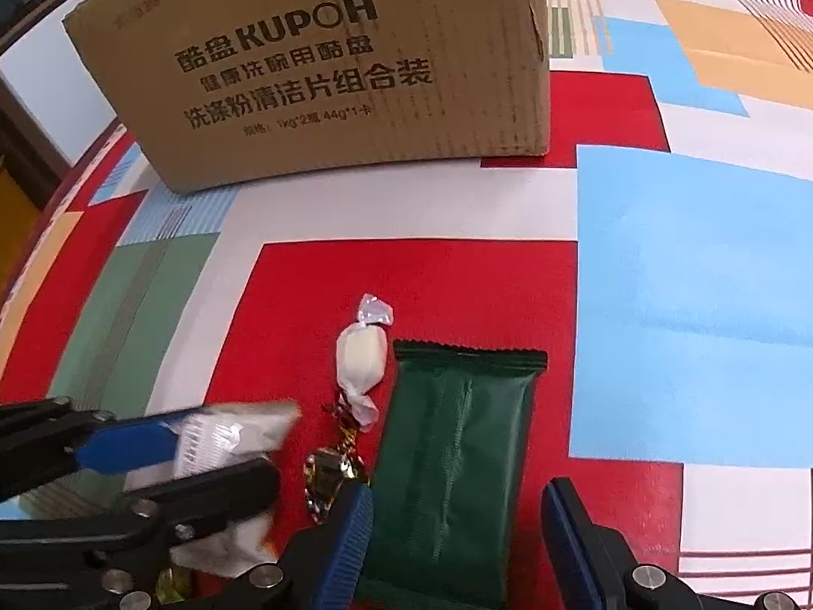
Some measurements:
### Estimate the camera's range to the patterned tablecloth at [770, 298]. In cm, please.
Maybe 15.4 centimeters.

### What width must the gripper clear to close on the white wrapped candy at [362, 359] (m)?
Maybe 0.019 meters.

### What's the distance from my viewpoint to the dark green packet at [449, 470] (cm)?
Approximately 13.8 centimeters.

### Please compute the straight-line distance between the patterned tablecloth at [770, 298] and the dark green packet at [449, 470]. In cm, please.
About 14.4 centimeters apart.

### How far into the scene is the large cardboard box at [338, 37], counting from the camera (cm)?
Around 14.7 centimeters.

